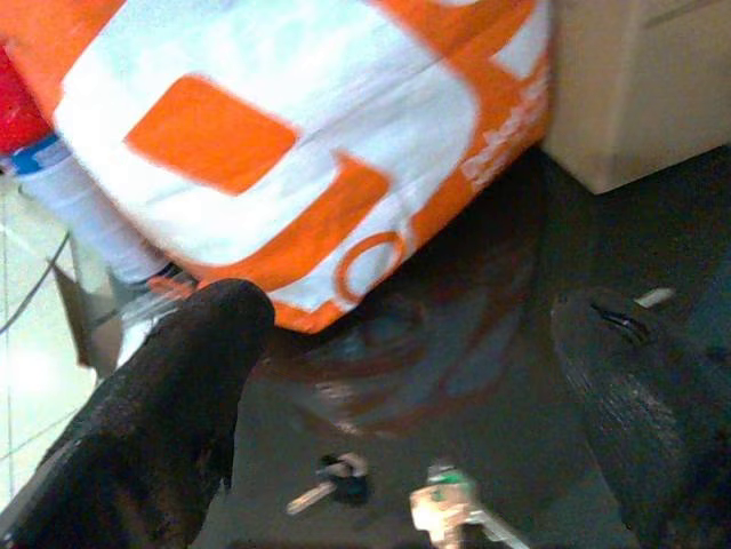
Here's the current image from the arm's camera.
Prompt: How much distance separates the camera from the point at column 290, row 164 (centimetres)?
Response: 23.1 centimetres

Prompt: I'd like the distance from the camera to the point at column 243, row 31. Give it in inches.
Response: 7.6 inches

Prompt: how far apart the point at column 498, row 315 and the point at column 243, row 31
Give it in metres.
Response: 0.221 metres

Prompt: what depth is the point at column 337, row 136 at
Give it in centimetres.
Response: 23.3 centimetres

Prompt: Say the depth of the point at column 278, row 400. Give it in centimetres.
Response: 31.0 centimetres

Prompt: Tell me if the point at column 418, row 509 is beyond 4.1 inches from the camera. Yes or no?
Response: yes

